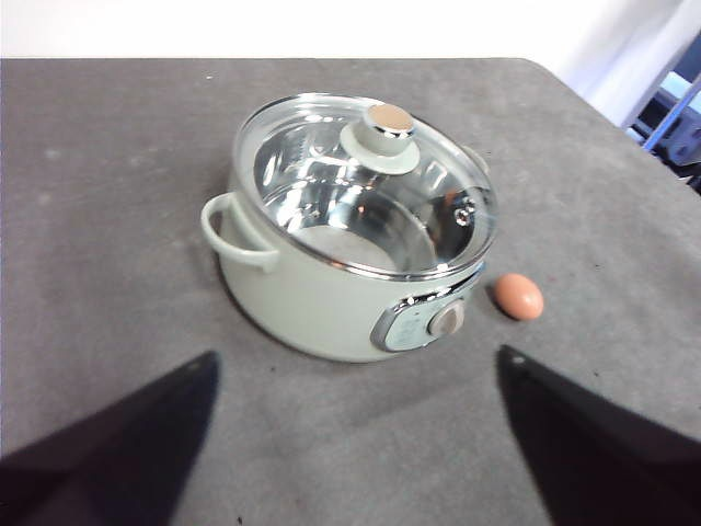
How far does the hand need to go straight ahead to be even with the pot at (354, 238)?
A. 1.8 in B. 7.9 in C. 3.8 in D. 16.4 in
D

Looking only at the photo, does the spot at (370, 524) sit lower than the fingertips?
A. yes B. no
A

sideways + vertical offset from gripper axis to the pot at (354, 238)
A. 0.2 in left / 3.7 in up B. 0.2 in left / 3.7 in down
B

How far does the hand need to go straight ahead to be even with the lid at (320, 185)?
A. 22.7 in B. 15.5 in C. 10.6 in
B

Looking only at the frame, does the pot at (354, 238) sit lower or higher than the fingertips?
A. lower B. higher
B

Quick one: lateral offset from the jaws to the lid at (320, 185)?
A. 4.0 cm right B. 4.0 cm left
B

